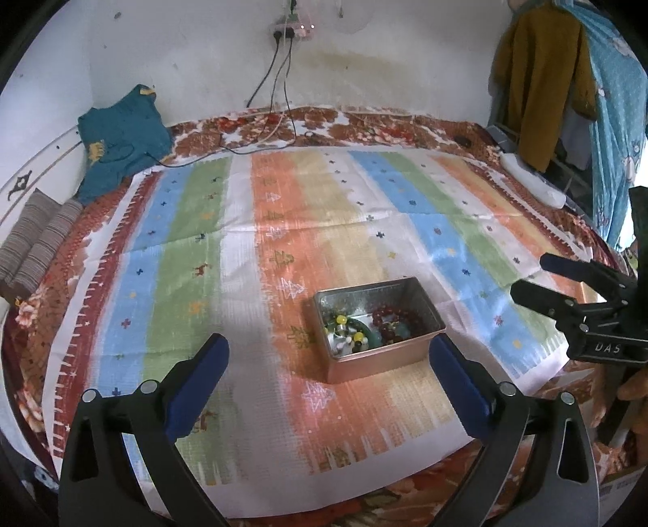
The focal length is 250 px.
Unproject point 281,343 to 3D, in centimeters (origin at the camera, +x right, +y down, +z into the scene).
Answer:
(-5.8, 9.4, 29.3)

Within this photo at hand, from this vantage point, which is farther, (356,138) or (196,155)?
(356,138)

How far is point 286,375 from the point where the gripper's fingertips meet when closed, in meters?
0.17

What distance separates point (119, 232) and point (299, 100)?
2.932 ft

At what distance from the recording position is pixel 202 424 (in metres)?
0.21

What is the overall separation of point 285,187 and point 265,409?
0.48 meters

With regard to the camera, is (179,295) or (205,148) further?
(205,148)

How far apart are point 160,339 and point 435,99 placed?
1.43m

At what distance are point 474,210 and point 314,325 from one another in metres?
0.55

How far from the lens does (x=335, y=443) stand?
0.691 ft

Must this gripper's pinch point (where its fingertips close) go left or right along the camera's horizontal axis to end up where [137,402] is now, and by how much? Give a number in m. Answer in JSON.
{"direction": "left", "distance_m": 0.064}

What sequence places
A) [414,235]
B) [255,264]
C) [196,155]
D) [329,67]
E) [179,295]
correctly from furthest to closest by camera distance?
[329,67], [196,155], [414,235], [255,264], [179,295]

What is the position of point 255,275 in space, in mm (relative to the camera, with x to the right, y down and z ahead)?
(-112, 13, 369)

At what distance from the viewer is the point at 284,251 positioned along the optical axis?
415 millimetres

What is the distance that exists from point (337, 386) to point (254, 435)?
11.1 cm

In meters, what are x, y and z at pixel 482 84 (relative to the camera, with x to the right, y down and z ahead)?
(0.858, -1.016, 0.903)

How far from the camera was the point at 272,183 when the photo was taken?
1.870 ft

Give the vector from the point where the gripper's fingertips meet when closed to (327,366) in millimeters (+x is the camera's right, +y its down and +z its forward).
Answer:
(-1, 72, 123)

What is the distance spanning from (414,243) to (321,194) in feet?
0.78

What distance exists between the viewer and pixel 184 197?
51.5 centimetres

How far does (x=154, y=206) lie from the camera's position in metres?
0.49

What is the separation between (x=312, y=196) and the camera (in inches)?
21.39

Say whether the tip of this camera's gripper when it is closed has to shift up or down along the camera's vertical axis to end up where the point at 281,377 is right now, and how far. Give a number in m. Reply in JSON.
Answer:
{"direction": "down", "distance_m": 0.091}

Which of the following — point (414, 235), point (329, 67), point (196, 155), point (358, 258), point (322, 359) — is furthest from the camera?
point (329, 67)

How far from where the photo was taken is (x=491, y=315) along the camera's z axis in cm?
34.7

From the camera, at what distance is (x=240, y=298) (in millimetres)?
337
